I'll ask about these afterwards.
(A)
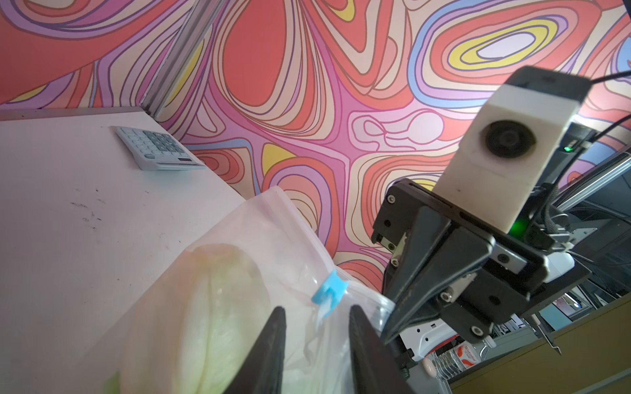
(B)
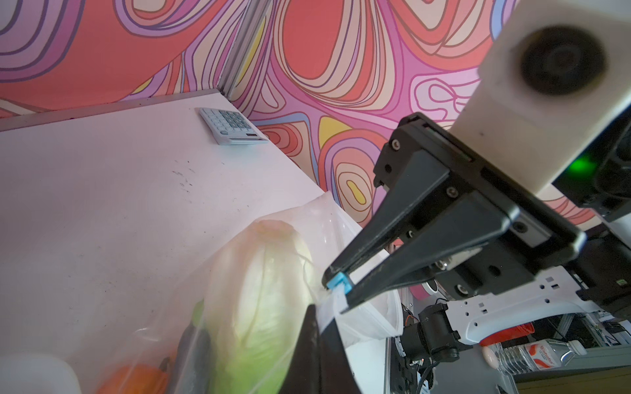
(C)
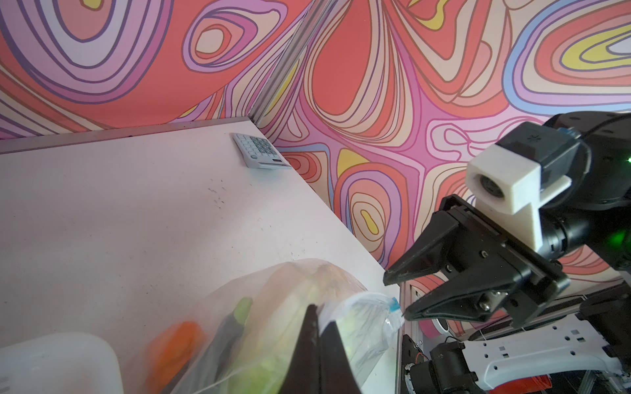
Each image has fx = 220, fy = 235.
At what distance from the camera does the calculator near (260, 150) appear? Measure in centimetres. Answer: 61.0 centimetres
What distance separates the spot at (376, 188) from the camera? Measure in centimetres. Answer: 70.4 centimetres
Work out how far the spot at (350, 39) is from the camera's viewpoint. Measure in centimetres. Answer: 60.1 centimetres
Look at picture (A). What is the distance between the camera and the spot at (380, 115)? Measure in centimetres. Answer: 59.7 centimetres
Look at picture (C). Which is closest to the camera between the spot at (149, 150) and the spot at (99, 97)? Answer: The spot at (99, 97)
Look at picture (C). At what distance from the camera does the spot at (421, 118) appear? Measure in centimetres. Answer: 59.6 centimetres
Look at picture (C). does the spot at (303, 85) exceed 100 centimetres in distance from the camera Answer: No
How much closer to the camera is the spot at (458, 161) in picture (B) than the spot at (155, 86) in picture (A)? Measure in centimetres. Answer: 47.0 centimetres
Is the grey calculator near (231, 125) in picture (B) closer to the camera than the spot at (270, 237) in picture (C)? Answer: No
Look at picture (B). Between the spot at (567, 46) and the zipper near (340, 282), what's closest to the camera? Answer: The spot at (567, 46)
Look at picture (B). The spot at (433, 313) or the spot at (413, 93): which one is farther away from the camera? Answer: The spot at (413, 93)
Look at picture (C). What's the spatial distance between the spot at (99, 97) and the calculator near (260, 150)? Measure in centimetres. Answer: 32.0 centimetres
